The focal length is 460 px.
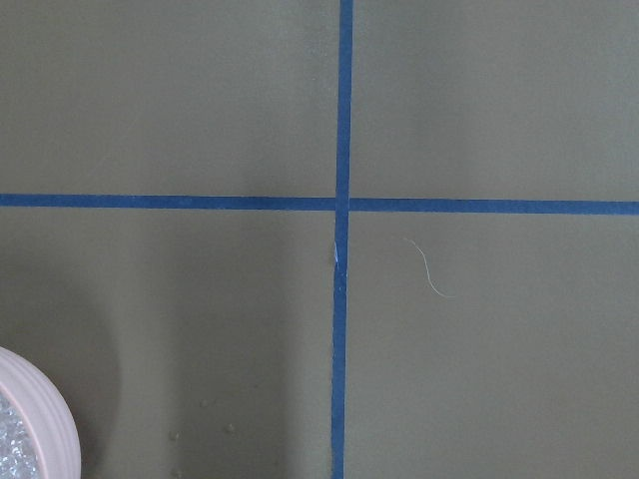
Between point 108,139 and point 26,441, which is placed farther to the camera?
point 108,139

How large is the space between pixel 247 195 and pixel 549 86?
24.6cm

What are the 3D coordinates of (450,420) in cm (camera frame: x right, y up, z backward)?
(9.7, -13.6, -34.4)

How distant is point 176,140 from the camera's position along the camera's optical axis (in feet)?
1.184

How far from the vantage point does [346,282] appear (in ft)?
1.153

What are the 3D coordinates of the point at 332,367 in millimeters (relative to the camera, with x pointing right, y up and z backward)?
(9, -98, -349)

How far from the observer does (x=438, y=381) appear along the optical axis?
34.6 centimetres

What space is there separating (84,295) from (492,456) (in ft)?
1.092

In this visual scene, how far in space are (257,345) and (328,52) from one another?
0.766 ft

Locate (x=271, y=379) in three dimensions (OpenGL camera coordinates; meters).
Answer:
(-0.038, -0.108, -0.350)

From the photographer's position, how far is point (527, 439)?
1.121ft

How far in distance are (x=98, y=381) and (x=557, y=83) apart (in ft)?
1.376

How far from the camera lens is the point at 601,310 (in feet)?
1.127

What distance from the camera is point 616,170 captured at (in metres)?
0.347

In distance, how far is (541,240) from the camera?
34.7 cm

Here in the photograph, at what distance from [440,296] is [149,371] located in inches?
9.04

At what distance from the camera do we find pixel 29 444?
0.304 m

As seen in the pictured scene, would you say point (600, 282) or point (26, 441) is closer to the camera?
point (26, 441)

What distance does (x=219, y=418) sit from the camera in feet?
1.149

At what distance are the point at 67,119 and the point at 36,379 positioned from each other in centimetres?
19.9
